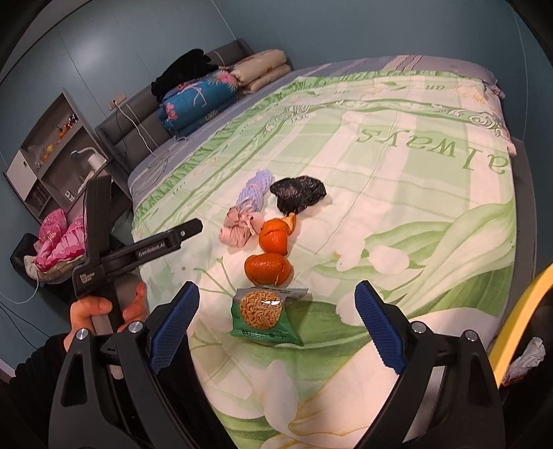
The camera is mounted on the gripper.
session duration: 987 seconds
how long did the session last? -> 987 seconds
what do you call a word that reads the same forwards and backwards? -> it's called a palindrome.
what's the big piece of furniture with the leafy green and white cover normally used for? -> sleeping on
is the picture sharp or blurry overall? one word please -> sharp
How far does the camera sit from the green noodle snack packet seen at x=267, y=316 (inches)? Number only. -> 8.0
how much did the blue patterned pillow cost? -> can't tell from the photo
